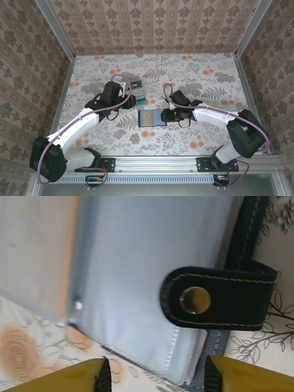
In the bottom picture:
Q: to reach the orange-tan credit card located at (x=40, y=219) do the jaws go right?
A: nope
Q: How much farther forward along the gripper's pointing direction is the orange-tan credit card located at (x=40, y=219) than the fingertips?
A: 8.0 centimeters
